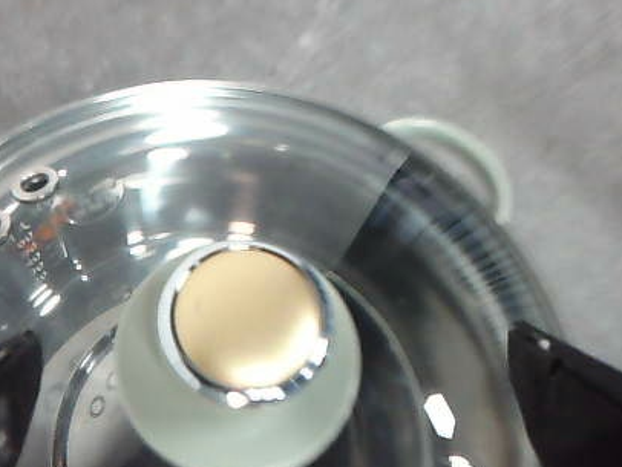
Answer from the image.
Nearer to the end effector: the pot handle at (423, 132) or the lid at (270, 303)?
the lid
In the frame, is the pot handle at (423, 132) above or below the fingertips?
above
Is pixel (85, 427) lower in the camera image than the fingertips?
yes
